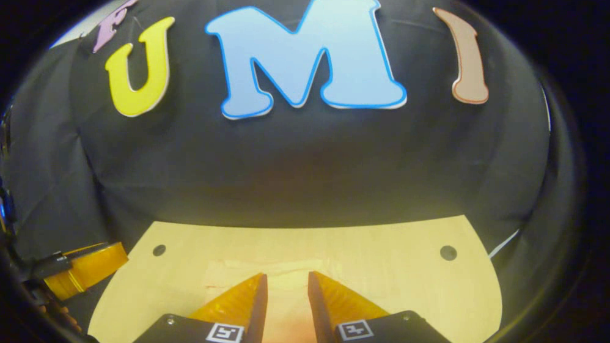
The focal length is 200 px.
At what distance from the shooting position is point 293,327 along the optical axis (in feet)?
0.862

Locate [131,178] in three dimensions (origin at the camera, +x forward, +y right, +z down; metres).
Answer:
(0.489, -0.606, 0.006)

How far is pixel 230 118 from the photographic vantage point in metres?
0.399

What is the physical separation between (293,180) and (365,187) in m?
0.181

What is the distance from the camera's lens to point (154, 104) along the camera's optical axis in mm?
369

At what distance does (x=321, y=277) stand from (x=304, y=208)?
14.89 inches

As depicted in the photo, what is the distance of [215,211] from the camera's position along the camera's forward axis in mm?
533

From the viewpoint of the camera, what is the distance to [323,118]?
0.388 meters

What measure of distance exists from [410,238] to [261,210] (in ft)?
1.425

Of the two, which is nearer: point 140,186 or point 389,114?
point 389,114

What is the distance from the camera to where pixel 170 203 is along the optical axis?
1.740 feet

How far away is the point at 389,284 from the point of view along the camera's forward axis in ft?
1.130

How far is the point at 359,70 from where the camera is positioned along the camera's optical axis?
330 millimetres

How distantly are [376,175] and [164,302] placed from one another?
25.47 inches

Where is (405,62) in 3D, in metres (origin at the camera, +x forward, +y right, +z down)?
(0.307, 0.213, -0.259)

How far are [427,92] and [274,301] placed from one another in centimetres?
60.8

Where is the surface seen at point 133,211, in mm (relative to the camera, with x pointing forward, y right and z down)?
(575, -719, 172)

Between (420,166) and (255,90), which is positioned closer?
(255,90)

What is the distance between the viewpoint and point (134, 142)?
0.423 metres

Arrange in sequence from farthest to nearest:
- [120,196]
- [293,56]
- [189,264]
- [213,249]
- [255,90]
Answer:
[120,196] → [213,249] → [189,264] → [255,90] → [293,56]

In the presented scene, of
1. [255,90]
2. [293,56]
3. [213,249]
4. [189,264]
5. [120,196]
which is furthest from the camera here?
[120,196]

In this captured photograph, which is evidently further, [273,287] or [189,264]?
[189,264]

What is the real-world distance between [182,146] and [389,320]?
0.537 metres
